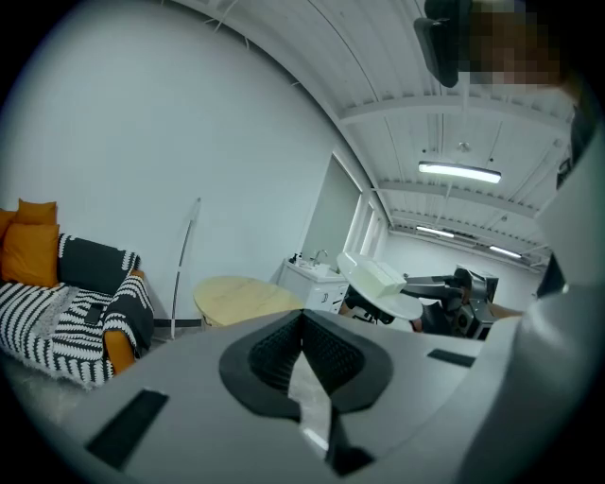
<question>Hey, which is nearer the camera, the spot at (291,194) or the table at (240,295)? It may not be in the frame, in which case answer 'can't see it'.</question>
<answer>the table at (240,295)</answer>
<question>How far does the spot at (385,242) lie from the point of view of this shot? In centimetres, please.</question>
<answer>about 498 centimeters</answer>
